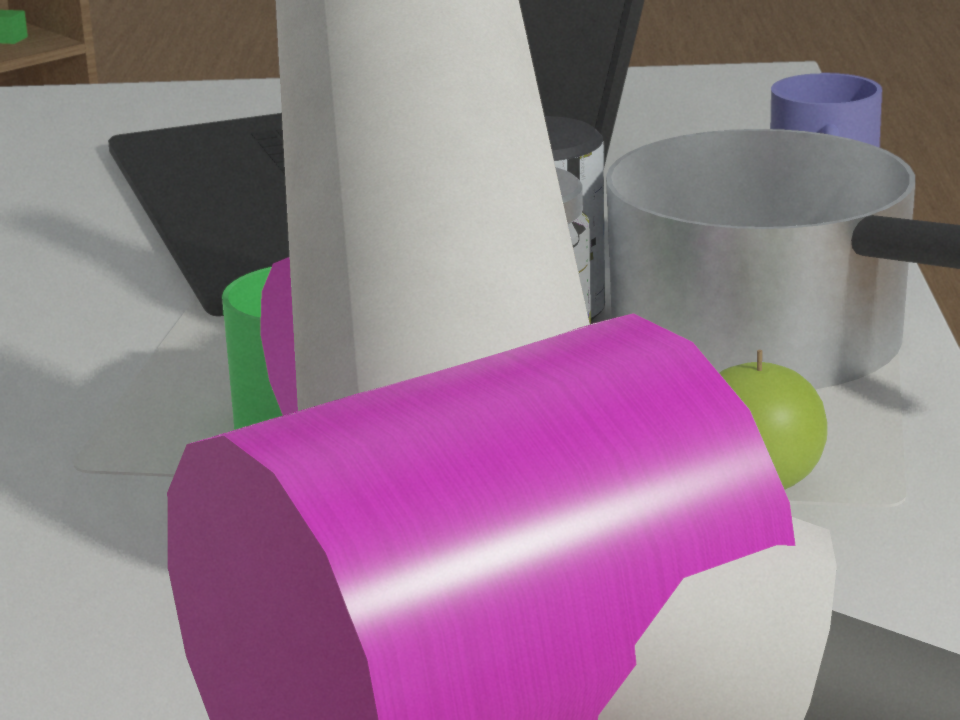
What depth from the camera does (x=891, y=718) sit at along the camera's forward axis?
0.453 metres

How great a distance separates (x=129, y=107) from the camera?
1.654 meters

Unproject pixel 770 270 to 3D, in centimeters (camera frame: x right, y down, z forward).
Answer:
(15.2, -4.7, 108.8)

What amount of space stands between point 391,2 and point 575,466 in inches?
7.77

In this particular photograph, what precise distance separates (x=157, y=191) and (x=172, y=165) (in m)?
0.055

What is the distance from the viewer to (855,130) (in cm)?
130.0

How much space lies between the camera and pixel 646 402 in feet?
1.467

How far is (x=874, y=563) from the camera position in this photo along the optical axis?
951 millimetres

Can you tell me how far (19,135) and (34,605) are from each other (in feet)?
2.389

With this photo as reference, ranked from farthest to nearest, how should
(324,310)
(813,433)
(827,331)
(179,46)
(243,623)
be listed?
(179,46)
(827,331)
(813,433)
(324,310)
(243,623)

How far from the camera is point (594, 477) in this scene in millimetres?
430

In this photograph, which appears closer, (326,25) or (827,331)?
(326,25)

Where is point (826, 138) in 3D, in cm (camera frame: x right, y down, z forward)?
(20.3, -12.9, 121.6)

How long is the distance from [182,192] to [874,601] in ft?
2.175

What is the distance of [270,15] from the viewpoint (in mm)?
4504

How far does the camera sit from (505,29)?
0.590m

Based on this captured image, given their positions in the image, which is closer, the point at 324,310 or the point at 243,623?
the point at 243,623

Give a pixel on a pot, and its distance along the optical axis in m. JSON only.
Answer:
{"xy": [771, 275], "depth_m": 1.089}
